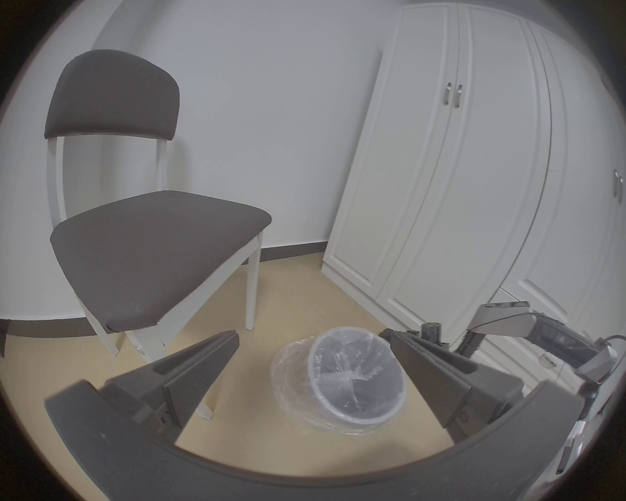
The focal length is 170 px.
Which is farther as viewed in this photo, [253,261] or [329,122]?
[329,122]

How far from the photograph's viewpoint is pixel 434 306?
568mm

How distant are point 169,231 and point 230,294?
1.858ft

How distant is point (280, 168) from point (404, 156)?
0.570m

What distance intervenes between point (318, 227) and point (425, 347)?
1113mm

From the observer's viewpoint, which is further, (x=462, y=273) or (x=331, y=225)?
(x=331, y=225)

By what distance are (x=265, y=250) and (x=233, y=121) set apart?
0.674 metres

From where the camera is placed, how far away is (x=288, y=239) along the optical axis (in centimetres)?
104.6

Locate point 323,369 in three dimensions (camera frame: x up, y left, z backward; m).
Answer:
(-0.283, -0.026, -0.354)

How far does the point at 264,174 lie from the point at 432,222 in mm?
753

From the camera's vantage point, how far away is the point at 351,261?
867 mm

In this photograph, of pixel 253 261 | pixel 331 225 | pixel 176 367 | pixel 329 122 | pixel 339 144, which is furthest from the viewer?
pixel 331 225

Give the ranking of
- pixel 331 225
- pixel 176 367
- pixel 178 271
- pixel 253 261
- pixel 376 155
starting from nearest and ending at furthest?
1. pixel 176 367
2. pixel 178 271
3. pixel 253 261
4. pixel 376 155
5. pixel 331 225

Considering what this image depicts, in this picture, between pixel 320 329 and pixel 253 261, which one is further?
pixel 320 329

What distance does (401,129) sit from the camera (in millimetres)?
569

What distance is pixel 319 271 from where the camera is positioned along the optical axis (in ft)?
3.493

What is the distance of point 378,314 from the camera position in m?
0.785

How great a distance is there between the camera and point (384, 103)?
0.591 meters

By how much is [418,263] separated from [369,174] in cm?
45.4

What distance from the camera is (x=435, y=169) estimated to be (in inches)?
20.07

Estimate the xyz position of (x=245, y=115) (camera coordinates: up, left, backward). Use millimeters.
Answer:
(556, 273, -546)

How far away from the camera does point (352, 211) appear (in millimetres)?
831

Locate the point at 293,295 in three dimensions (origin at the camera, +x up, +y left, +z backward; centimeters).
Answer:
(-21.7, 9.4, -81.1)
